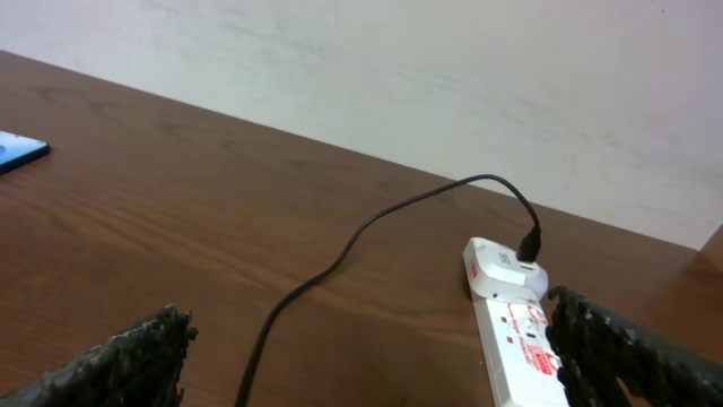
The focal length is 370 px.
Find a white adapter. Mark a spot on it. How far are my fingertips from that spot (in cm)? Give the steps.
Where the fingertips would meet: at (357, 336), depth ≈ 9.5 cm
White adapter: at (508, 282), depth ≈ 32.8 cm
Ahead = object depth - fingertip depth = 32.8 - 9.5 = 23.3 cm
Right of the fingertips ≈ 13.6 cm
Down from the fingertips ≈ 3.8 cm
Total distance = √(ahead² + right² + down²) = √(23.3² + 13.6² + 3.8²) = 27.2 cm
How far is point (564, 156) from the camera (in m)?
0.575
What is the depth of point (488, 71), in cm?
53.4
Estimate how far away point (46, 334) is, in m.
0.236
